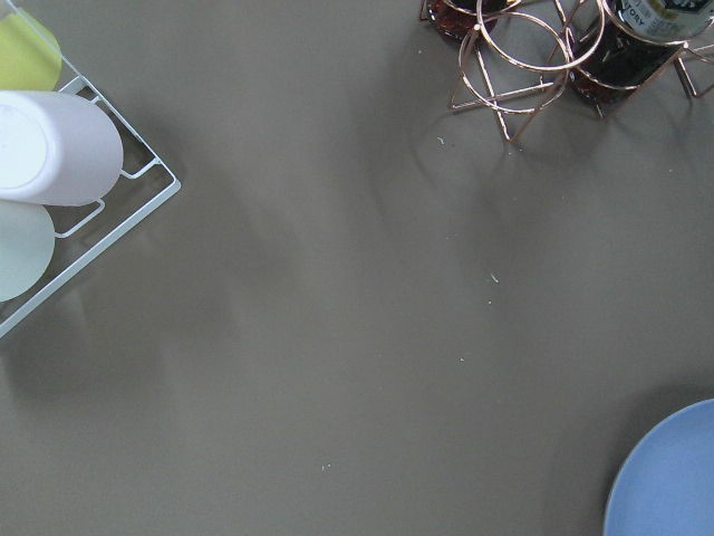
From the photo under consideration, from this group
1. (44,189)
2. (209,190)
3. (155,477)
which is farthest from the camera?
(209,190)

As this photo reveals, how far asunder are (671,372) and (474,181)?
0.221 metres

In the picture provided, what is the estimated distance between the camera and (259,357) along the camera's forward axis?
41.3 cm

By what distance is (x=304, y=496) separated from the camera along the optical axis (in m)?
0.394

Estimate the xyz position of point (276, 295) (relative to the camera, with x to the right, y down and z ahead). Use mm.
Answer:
(-66, 20, 423)

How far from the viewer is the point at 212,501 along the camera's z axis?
393 millimetres

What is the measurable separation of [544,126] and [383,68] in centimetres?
15.1

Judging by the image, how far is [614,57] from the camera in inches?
15.20

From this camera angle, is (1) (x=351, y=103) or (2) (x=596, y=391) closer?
(2) (x=596, y=391)

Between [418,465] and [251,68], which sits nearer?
[418,465]

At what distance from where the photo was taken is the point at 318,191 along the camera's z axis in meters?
0.440

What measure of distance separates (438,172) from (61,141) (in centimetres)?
28.2

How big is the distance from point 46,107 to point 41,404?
237mm

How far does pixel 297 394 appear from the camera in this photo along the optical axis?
1.340ft

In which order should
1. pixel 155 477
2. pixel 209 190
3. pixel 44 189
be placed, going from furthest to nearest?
pixel 209 190
pixel 155 477
pixel 44 189

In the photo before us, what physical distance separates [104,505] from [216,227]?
23.0 centimetres

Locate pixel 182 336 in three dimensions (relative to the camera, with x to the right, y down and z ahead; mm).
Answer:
(-140, 52, 415)

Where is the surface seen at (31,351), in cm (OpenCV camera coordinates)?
(-25.9, 6.4, 41.2)

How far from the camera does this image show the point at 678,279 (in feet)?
1.414

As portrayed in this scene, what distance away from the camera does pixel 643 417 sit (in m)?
0.410

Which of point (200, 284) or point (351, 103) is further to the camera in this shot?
point (351, 103)

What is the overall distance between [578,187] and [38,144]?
0.399 meters

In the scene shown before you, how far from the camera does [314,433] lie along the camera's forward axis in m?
0.403
